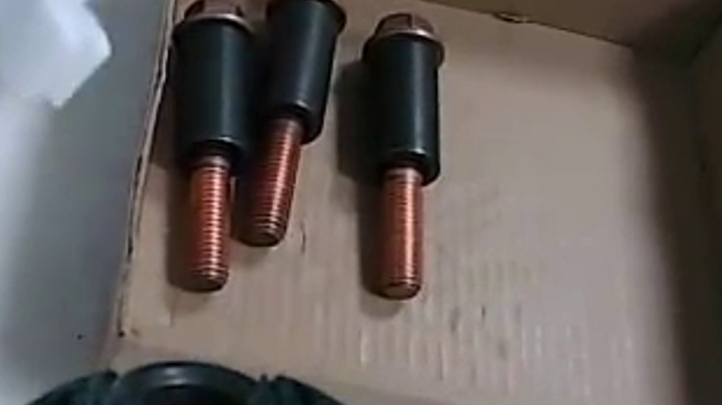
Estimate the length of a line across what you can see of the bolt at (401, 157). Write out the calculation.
True size ≈ 1.5 cm
Edges: (373, 157), (439, 157)
Apparent size = 439 - 373 = 66 px
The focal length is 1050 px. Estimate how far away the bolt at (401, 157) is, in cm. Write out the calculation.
Depth = focal length * true size / apparent size = 1050 * 1.5 / 66 = 23.9 cm
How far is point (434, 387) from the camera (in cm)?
17.8
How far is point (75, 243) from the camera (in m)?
0.234
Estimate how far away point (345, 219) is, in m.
0.248
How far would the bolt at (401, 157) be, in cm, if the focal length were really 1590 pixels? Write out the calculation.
Depth = focal length * true size / apparent size = 1590 * 1.5 / 66 = 36.1 cm
